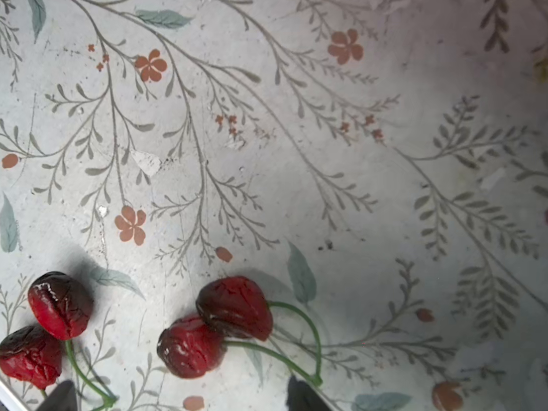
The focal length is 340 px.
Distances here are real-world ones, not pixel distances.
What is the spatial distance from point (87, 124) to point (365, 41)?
133mm

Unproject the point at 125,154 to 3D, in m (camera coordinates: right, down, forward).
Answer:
(-0.074, -0.024, 0.155)

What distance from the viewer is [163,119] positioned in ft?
0.509

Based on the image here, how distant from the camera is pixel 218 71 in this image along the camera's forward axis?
156mm

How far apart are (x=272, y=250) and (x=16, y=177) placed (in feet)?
0.460

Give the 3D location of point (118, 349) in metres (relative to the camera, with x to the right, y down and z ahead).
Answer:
(-0.079, 0.070, 0.157)

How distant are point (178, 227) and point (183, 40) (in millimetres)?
84

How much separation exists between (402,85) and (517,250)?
7.6 centimetres

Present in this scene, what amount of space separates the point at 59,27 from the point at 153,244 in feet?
0.382

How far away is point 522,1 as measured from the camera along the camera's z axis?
0.523ft

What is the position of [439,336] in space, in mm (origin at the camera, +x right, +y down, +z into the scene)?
(65, 51, 161)

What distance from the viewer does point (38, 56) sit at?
5.99 inches

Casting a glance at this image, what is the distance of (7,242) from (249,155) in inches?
5.46

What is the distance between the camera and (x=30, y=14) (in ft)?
0.497

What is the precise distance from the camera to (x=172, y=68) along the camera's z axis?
15.5 cm

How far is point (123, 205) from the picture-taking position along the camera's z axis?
6.12 inches

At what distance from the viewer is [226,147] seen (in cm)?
15.7

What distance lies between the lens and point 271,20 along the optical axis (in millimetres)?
156
